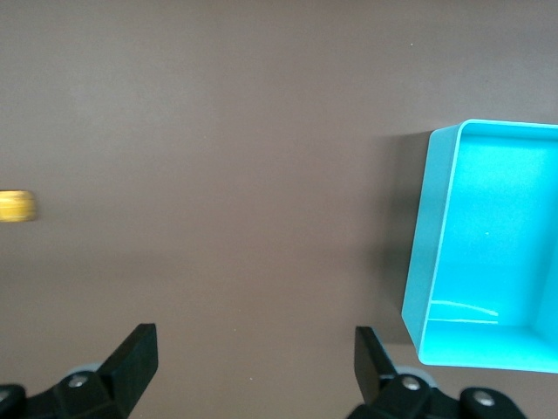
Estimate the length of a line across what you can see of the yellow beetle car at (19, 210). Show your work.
True span ≈ 4.8 cm
Edges: (19, 190), (19, 222)
Span in the image = 222 - 190 = 32 px
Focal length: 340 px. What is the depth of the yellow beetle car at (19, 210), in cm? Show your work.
Distance from the camera = focal length * true span / span in the image = 340 * 4.8 / 32 = 51.0 cm
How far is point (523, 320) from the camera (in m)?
0.546
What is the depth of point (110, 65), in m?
0.472
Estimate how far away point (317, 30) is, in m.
0.462
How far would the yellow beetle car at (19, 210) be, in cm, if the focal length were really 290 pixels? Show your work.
Distance from the camera = focal length * true span / span in the image = 290 * 4.8 / 32 = 43.5 cm
